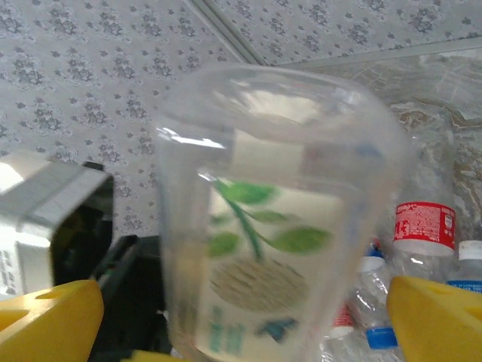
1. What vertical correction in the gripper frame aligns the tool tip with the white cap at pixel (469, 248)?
In the gripper's frame, the vertical correction needed to align with the white cap at pixel (469, 248) is 11.8 cm down.
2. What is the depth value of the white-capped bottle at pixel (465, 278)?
I'd say 28.2 cm.
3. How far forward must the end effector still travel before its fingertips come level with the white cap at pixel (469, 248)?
Roughly 17.1 cm ahead of the tips.
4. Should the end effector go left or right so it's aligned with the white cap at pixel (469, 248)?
I'd say right.
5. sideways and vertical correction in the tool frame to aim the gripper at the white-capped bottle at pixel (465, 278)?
Go 21.6 cm to the right and 13.3 cm down.
